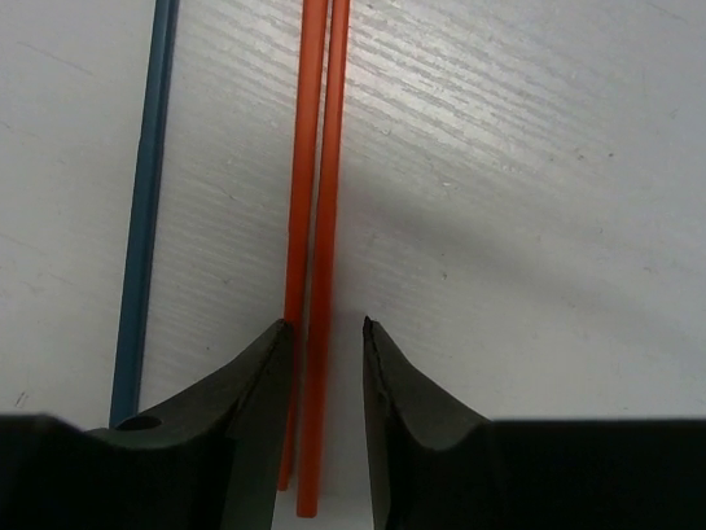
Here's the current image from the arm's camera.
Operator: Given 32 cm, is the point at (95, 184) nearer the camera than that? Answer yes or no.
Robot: yes
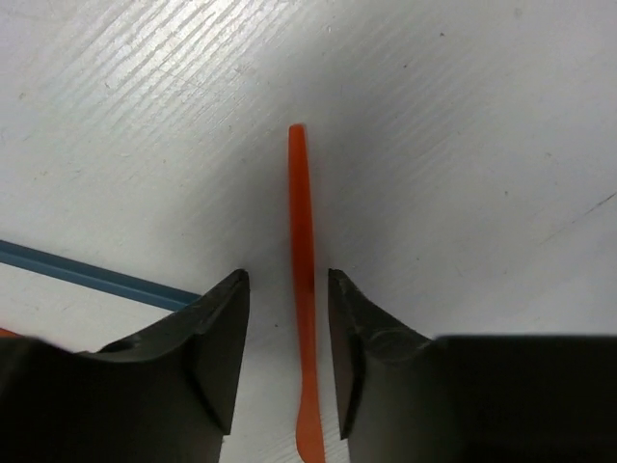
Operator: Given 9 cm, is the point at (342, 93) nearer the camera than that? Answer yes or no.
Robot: no
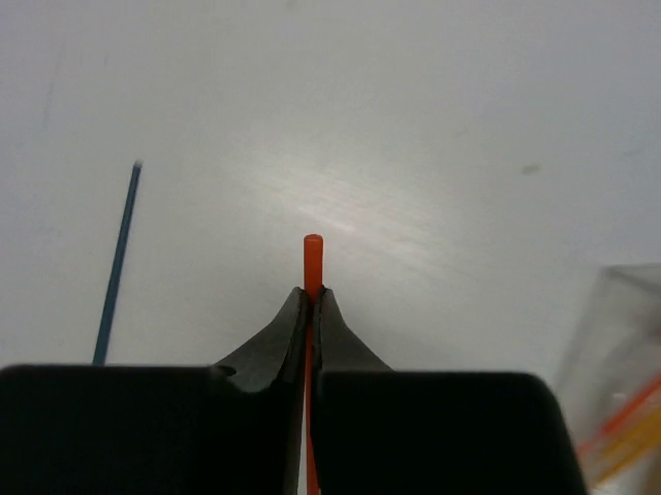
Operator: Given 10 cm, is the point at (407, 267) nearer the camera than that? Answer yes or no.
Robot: no
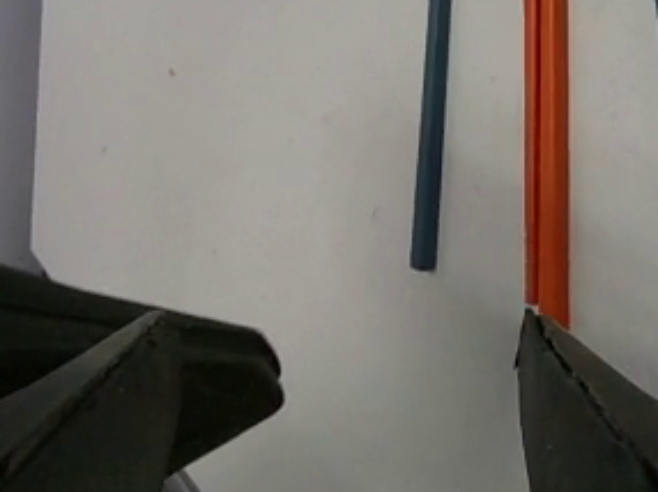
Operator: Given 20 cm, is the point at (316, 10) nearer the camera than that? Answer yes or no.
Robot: no
